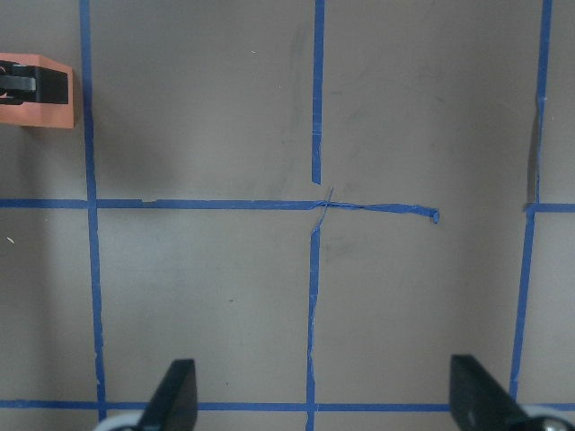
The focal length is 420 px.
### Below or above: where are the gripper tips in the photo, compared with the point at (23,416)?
Above.

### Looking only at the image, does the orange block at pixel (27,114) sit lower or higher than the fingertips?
Higher.

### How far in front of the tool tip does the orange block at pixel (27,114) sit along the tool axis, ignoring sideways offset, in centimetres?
About 23.2 centimetres.

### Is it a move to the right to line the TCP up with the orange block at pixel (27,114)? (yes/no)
No.

